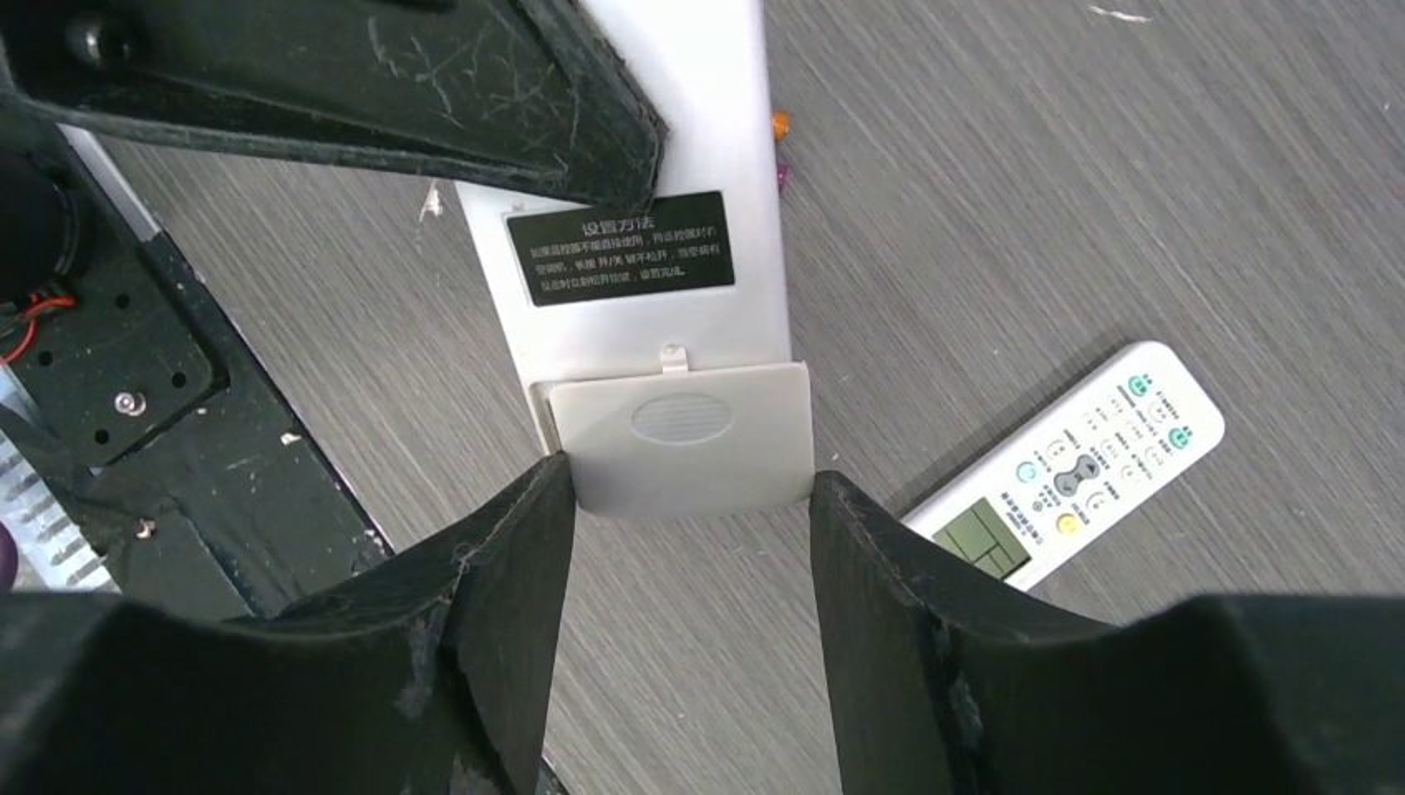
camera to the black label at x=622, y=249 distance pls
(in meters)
Close to 0.121 meters.
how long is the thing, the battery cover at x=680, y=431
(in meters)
close to 0.049 meters
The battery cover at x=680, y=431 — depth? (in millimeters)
Depth: 143 millimeters.
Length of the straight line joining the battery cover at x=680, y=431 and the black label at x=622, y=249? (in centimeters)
I'd say 4.0 centimeters.
